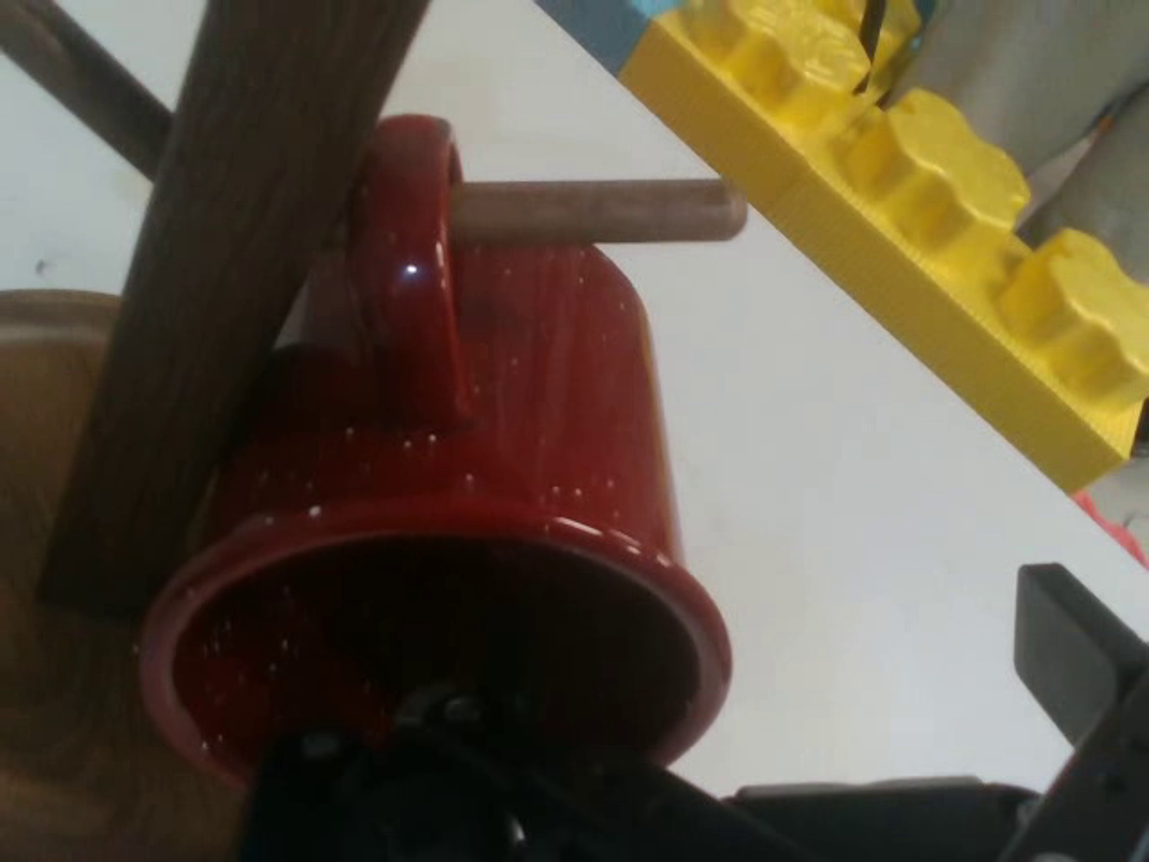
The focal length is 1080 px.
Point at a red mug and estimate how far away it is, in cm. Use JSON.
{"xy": [440, 510], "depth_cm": 15.3}
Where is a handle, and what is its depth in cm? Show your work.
Position in the image: (401, 205)
Endpoints: (399, 117), (412, 426)
Span in pixels = √((412 − 399)² + (426 − 117)²) = 309 px
Physical span ≈ 4.6 cm
Depth = focal length × physical span / span in pixels = 1080 × 4.6 / 309 = 16.1 cm
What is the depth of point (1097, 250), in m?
0.752
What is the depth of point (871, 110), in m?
0.768
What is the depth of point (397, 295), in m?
0.152
